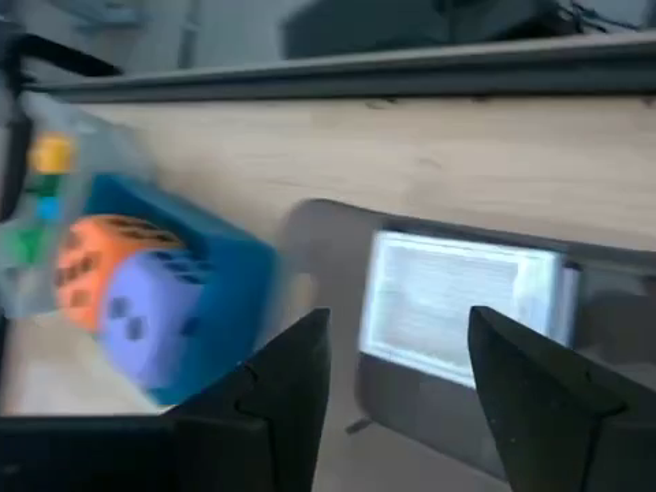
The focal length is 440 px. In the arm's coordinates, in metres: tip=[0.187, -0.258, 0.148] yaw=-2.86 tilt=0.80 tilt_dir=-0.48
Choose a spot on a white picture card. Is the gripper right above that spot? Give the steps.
White picture card: pixel (455, 295)
Where the gripper would land: (544, 320)
Error right in the picture ≈ -0.029 m
Error up in the picture ≈ 0.011 m
Picture right, in the arm's axes = (cos(yaw), sin(yaw)) = (cos(-2.86), sin(-2.86)) = (-0.961, -0.278)
Picture up, in the arm's axes = (-sin(yaw), cos(yaw)) = (0.278, -0.961)
Move = error right × picture right + error up × picture up = -0.029 × (-0.961, -0.278) + 0.011 × (0.278, -0.961) = (0.031, -0.003) m
New position = tip + move = (0.187, -0.258) + (0.031, -0.003) = (0.218, -0.261) m
Length of the move = √(0.031² + (-0.003)²) = 0.031 m
Lined up (within 0.02 m)? 0.031 ≥ 0.02, so no
